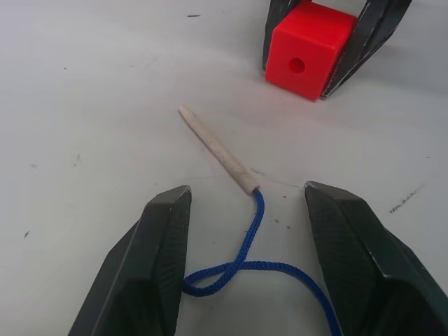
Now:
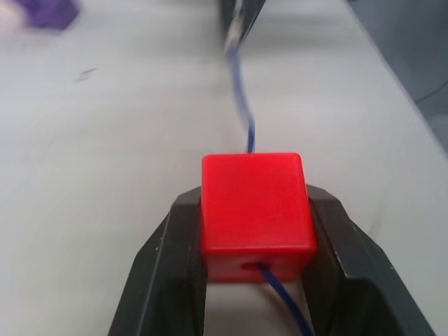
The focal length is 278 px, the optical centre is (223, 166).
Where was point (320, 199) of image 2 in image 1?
on the gripper
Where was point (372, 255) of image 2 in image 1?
on the gripper
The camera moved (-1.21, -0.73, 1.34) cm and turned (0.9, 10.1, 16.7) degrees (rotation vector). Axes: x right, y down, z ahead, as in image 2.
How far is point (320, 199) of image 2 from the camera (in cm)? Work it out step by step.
Match in image 1: it moves with the camera, so can't triangulate
Estimated depth ≈ 7.7 cm
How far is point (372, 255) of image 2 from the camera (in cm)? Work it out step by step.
Match in image 1: it moves with the camera, so can't triangulate
Estimated depth ≈ 6.1 cm
